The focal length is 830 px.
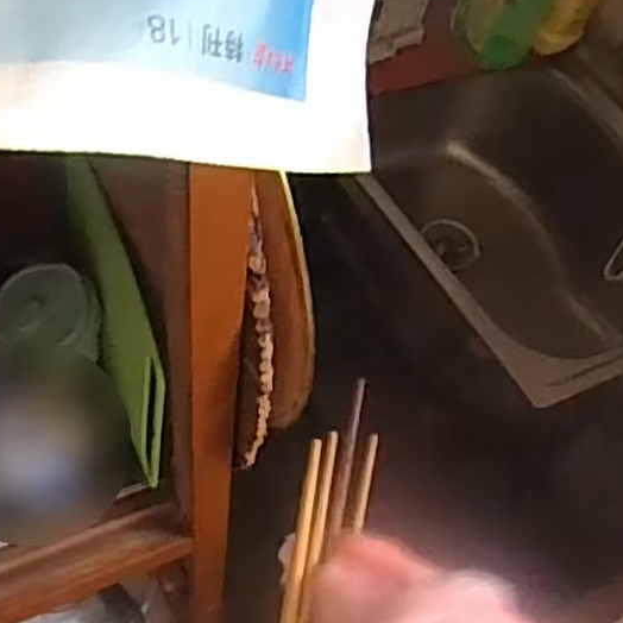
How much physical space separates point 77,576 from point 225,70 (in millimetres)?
482

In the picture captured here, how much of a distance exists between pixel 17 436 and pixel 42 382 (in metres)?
0.04

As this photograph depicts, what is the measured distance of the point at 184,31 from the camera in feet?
0.72

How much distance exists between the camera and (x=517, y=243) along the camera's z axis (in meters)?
1.15

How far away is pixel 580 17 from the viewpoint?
1.08m

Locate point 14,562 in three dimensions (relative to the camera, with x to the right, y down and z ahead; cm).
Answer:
(-21.9, 18.6, 59.0)

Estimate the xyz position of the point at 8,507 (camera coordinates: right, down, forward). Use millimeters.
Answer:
(-223, 145, 594)

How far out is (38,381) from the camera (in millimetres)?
617

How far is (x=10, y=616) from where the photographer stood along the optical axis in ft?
1.94

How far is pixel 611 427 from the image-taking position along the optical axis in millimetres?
1407

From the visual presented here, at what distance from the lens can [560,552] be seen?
153.8cm

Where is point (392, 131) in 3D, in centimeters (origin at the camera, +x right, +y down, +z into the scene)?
(11.1, -24.2, 120.2)

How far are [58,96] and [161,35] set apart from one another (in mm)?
33

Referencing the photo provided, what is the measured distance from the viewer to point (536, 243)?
1.14 metres

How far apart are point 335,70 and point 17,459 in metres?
0.44

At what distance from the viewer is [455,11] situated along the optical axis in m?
1.08
